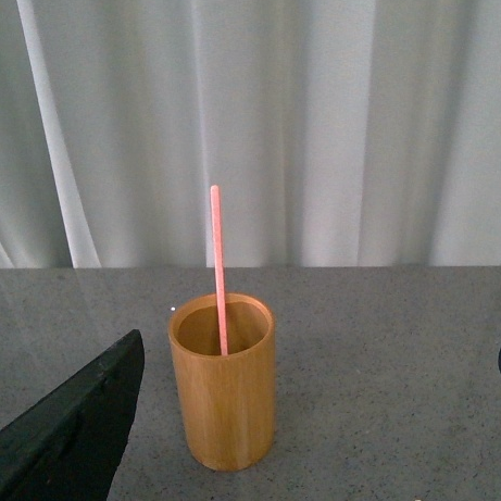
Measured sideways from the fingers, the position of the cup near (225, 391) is 0.048 meters to the left.
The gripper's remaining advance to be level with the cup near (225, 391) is 0.148 meters.
